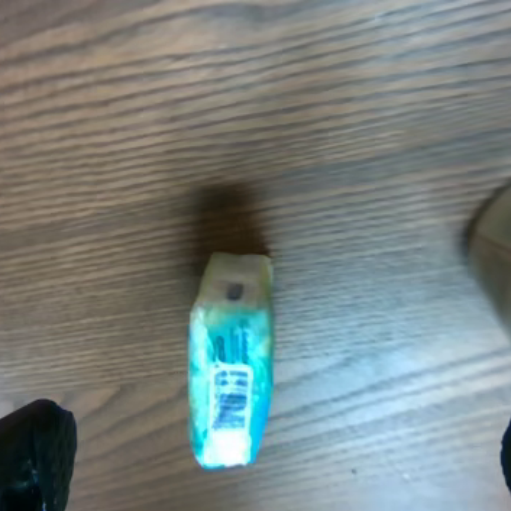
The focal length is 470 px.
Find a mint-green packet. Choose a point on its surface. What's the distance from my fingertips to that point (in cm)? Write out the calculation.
Where the fingertips would meet: at (279, 428), depth ≈ 9.5 cm
Mint-green packet: at (232, 310), depth ≈ 16.5 cm
Forward = object depth − fingertip depth = 16.5 − 9.5 = 7.0 cm
Right of the fingertips ≈ -1.7 cm
Down from the fingertips ≈ -1.7 cm
Distance = √(forward² + right² + down²) = √(7.0² + (-1.7)² + (-1.7)²) = 7.4 cm
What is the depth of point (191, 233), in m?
0.21
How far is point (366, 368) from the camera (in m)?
0.23
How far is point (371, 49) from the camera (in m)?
0.17
